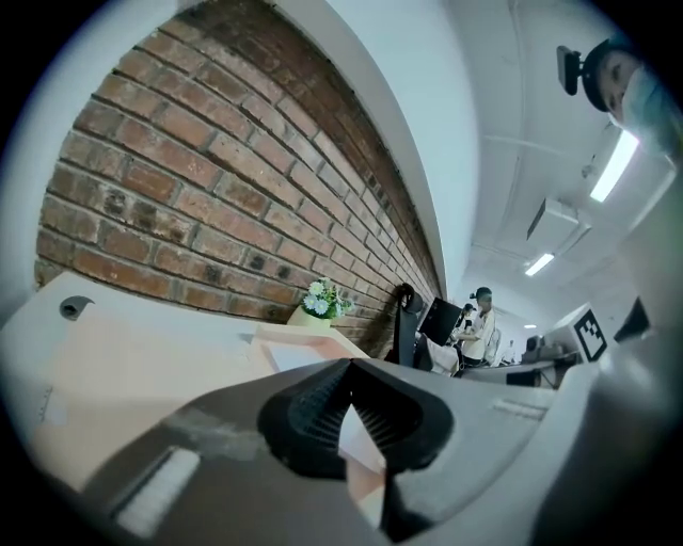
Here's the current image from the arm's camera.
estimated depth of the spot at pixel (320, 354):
39 cm
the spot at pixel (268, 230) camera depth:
34 cm
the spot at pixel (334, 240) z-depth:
50 cm
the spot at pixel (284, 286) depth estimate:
43 cm
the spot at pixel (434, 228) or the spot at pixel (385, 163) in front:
the spot at pixel (385, 163)
